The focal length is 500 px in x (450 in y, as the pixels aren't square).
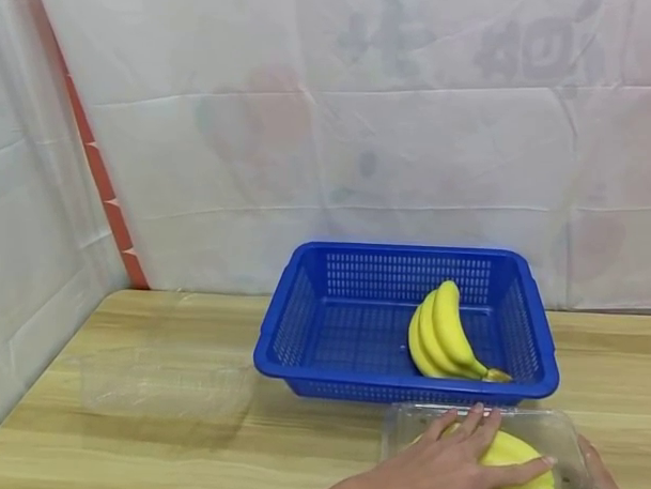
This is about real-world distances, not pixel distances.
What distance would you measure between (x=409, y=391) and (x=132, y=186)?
499 mm

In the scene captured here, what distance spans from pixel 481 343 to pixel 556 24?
1.585ft

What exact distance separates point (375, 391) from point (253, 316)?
11.16 inches

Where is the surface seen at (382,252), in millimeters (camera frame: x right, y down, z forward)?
(89, 13, 769)

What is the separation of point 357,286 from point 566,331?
0.326 m

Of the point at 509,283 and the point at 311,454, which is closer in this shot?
the point at 311,454

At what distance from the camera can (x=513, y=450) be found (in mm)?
528

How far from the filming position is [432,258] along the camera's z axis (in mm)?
761

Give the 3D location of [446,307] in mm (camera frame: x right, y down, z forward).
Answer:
(163, 93, 670)

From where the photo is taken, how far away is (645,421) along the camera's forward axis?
1.913 feet

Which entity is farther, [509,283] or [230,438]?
[509,283]

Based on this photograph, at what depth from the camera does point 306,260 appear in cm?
77.2

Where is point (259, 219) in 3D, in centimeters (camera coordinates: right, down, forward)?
(-9.9, -4.3, 76.2)

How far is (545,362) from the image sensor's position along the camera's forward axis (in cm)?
56.5

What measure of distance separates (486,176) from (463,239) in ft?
0.406

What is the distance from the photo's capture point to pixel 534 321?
614 millimetres

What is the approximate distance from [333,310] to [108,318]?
0.351m

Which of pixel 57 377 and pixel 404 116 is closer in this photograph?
pixel 404 116

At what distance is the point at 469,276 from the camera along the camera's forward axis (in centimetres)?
76.3

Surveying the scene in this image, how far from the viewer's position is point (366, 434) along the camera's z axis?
24.36 inches

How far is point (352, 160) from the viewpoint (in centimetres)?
67.0
